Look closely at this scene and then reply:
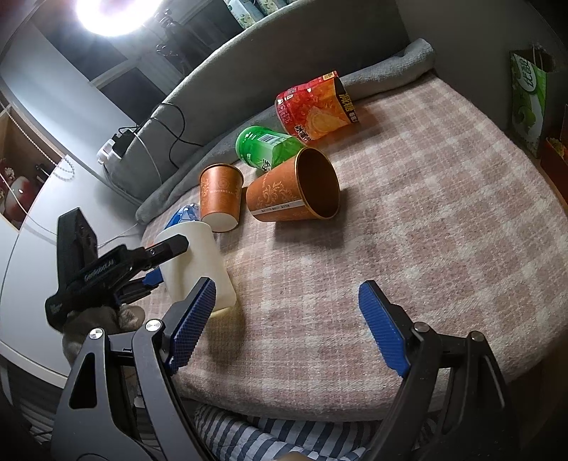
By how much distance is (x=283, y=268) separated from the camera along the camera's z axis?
0.220 meters

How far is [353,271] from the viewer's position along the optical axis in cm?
17.5

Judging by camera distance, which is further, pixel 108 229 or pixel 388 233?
pixel 108 229

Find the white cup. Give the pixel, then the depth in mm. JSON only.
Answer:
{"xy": [199, 262], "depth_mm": 191}

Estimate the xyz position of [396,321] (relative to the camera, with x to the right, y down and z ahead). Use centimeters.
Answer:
(4.4, 3.9, 7.3)

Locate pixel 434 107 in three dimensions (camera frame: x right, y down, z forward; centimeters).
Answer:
(19.2, -15.0, 20.4)

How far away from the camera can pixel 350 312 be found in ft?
0.518

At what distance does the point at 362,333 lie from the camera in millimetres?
143

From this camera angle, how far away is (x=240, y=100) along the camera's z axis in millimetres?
361

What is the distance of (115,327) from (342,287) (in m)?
0.215

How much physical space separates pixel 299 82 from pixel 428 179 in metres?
0.285

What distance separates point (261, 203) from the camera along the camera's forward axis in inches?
8.67

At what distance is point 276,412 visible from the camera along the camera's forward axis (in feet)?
0.462

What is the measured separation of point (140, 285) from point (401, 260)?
0.282 meters

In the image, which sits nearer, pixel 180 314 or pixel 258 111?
pixel 180 314

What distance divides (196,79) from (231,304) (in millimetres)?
384

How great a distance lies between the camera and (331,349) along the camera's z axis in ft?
0.492
